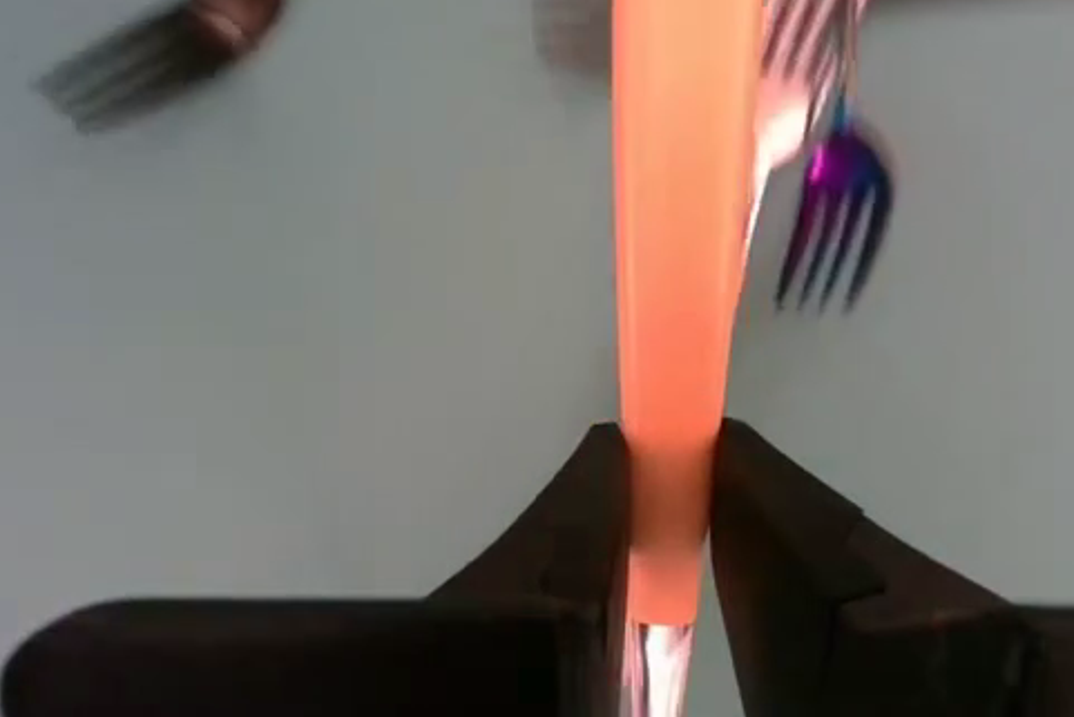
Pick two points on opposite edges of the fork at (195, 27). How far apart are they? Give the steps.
Actual span ≈ 2.3 cm
Endpoints: (178, 0), (222, 70)
Apparent span = √((222 − 178)² + (70 − 0)²) = 83 px
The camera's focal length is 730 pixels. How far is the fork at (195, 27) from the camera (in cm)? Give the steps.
Distance from the camera = focal length × actual span ÷ apparent span = 730 × 2.3 ÷ 83 = 20.2 cm
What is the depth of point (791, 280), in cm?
19.2
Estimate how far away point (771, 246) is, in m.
0.19
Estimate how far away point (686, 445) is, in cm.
10.2
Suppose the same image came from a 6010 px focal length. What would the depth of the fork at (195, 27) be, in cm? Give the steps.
Distance from the camera = focal length × actual span ÷ apparent span = 6010 × 2.3 ÷ 83 = 166.5 cm
